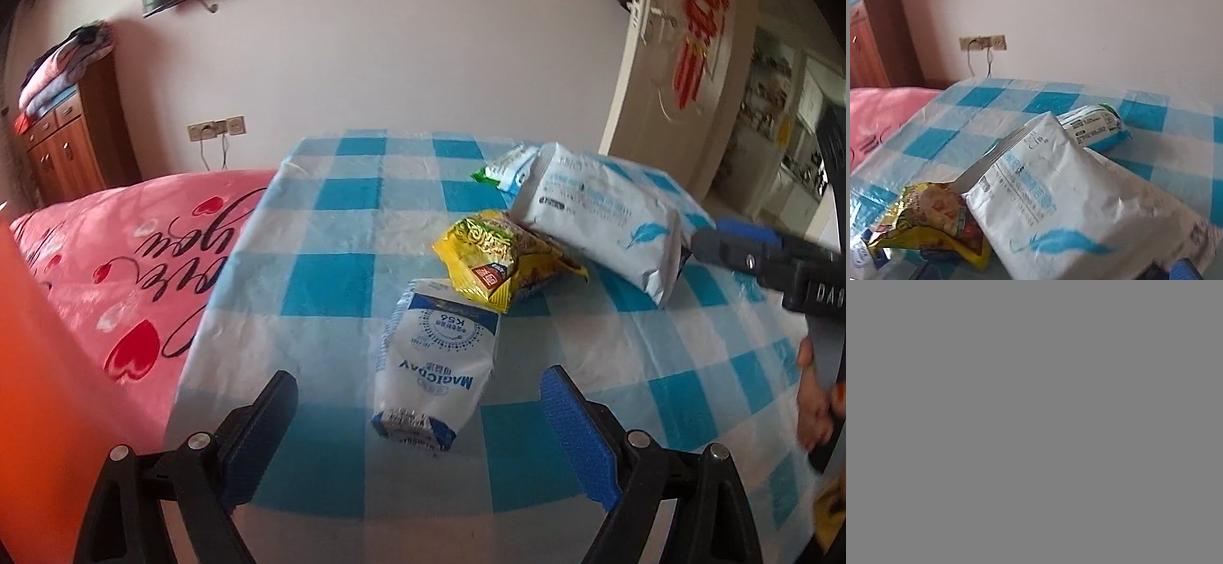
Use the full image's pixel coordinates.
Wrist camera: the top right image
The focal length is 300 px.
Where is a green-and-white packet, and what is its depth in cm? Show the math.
Position in the image: (1094, 125)
Edges: (1082, 106), (1106, 150)
Size in the image = √((1106 - 1082)² + (150 - 106)²) = 50 px
True size ≈ 5.0 cm
Depth = focal length × true size / size in the image = 300 × 5.0 / 50 = 30.0 cm
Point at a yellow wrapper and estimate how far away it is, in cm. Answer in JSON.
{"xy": [930, 225], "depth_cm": 20.0}
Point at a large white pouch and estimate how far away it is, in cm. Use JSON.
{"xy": [1080, 220], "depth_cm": 16.3}
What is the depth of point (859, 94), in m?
0.822
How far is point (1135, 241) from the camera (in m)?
0.155
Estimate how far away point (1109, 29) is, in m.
1.231
